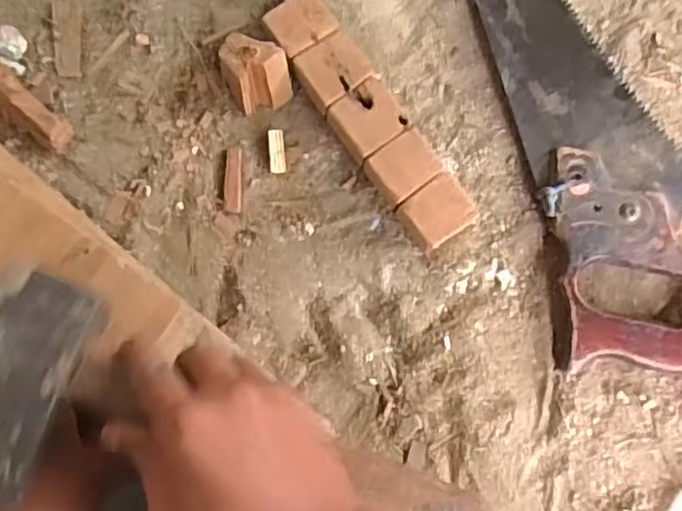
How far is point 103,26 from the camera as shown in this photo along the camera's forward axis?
0.441 m

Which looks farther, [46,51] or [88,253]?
[46,51]

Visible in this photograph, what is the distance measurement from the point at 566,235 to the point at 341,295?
14.7 cm

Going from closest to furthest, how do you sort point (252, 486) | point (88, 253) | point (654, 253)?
point (252, 486) < point (88, 253) < point (654, 253)

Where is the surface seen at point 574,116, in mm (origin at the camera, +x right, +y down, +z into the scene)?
(149, -89, 441)

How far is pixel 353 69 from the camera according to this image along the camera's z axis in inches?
16.92

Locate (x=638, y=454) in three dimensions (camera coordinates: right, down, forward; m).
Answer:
(0.187, 0.125, 0.434)

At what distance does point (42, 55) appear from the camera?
43.6cm

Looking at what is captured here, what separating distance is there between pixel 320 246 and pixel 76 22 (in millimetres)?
220

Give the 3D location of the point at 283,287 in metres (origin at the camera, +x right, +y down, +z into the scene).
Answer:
(-0.038, 0.021, 0.442)

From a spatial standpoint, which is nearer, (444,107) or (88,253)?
(88,253)

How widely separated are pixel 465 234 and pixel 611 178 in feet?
0.313

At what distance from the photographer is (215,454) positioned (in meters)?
0.260

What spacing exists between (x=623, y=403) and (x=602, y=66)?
218mm

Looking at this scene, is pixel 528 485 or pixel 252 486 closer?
pixel 252 486

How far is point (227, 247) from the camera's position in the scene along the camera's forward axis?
448 millimetres

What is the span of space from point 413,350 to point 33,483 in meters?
0.238

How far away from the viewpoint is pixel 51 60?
17.16 inches

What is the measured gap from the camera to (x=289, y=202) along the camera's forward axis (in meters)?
0.459

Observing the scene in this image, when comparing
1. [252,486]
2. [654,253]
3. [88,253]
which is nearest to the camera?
[252,486]

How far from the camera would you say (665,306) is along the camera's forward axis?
1.435ft

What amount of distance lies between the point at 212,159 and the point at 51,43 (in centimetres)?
13.0

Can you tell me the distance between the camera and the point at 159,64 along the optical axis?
0.445 meters
